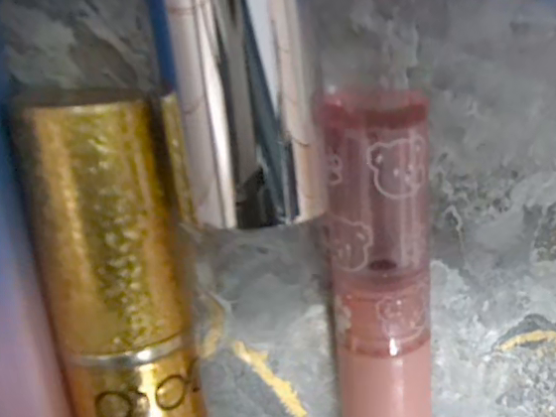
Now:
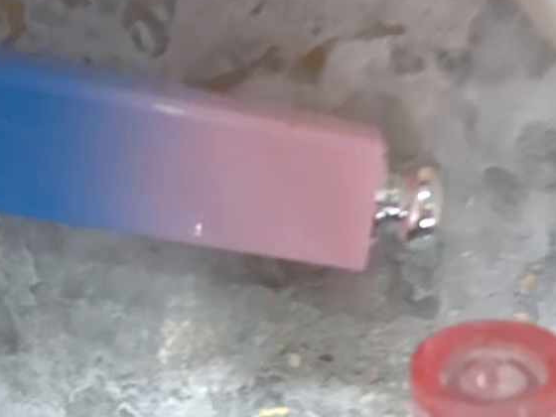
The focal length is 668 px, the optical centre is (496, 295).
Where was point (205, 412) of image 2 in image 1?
[515, 226]
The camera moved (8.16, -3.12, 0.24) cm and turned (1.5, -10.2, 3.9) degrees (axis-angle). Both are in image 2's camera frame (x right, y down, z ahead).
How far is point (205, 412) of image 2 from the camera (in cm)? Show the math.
Same point in image 1: (515, 226)
Lens distortion: small, but non-square pixels can throw off triangulation
Depth: about 12.7 cm
